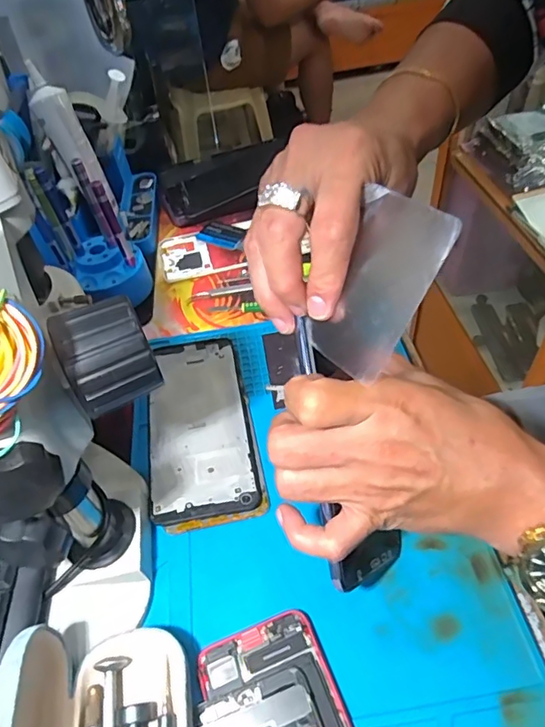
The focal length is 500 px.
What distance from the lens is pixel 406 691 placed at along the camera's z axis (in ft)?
0.870

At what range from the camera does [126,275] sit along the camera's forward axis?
0.466 m

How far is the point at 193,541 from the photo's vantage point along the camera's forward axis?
329 millimetres

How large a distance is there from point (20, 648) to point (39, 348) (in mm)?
137

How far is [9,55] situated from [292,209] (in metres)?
0.580

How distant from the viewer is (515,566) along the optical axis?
0.782 feet

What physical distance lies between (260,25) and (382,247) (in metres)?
1.648

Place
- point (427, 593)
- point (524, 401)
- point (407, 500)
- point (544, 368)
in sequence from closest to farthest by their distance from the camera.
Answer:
point (407, 500) < point (427, 593) < point (524, 401) < point (544, 368)

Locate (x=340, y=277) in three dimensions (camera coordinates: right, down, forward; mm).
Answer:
(33, -42, 244)

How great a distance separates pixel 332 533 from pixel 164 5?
1375 millimetres

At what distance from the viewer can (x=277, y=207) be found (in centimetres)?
23.4

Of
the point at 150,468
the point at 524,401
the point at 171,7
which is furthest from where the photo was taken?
the point at 171,7

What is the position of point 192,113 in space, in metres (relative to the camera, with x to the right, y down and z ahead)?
(-0.266, -0.828, 1.662)

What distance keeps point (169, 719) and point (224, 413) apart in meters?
0.195

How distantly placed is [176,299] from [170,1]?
112.2cm

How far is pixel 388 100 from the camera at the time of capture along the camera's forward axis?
0.316m

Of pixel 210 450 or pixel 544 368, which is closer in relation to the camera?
pixel 210 450

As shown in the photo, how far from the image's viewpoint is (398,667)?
0.272m

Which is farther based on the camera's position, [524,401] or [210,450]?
[524,401]

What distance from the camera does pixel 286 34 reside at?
5.274ft

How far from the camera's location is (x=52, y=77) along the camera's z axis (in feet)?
2.055

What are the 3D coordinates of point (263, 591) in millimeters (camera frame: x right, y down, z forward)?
(-6, 140, 308)

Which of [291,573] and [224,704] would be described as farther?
[291,573]
